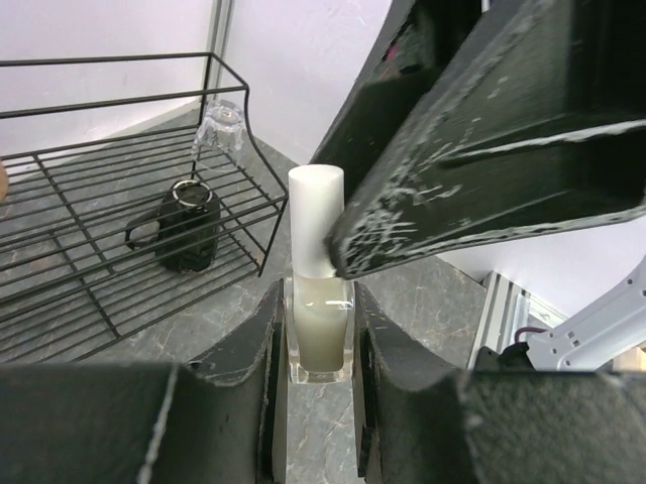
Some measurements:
[request] Which lies at a shorter distance from the camera: pixel <222, 316> or pixel <556, 179>? Format: JSON
[reply] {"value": "pixel <556, 179>"}
